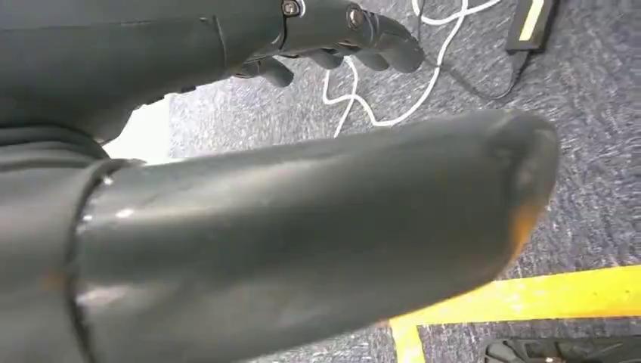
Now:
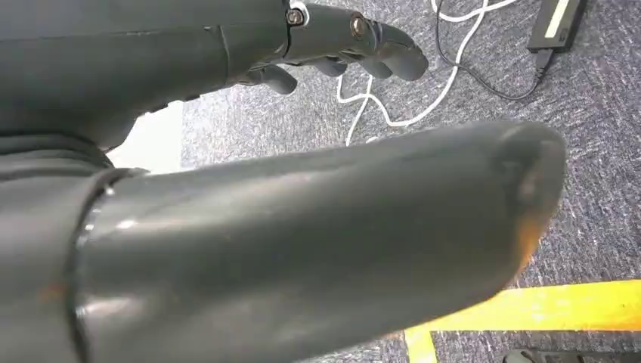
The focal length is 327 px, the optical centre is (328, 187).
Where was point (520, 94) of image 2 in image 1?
[498, 94]
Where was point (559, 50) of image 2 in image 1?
[534, 52]
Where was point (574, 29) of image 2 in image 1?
[548, 32]
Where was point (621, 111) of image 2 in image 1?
[591, 110]
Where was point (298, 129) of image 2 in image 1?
[285, 130]
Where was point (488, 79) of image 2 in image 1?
[469, 79]
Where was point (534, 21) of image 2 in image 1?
[510, 24]
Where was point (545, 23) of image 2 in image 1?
[519, 26]
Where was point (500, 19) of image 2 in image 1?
[479, 22]
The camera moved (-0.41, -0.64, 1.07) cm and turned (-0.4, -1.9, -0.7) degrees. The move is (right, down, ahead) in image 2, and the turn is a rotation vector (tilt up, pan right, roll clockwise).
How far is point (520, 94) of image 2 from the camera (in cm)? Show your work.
Same point in image 1: (498, 94)
Lens distortion: small
With the camera's turn undone = (498, 94) rotated by (0.4, 1.9, 0.7) degrees = (514, 92)
Shift in x = 514 − 520 = -6 px, too small to triangulate
Estimated depth ≈ 52.8 cm
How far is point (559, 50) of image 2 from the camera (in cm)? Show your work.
Same point in image 1: (534, 52)
Lens distortion: small
With the camera's turn undone = (534, 52) rotated by (0.4, 1.9, 0.7) degrees = (552, 49)
Shift in x = 552 − 559 = -7 px, too small to triangulate
Estimated depth ≈ 50.0 cm
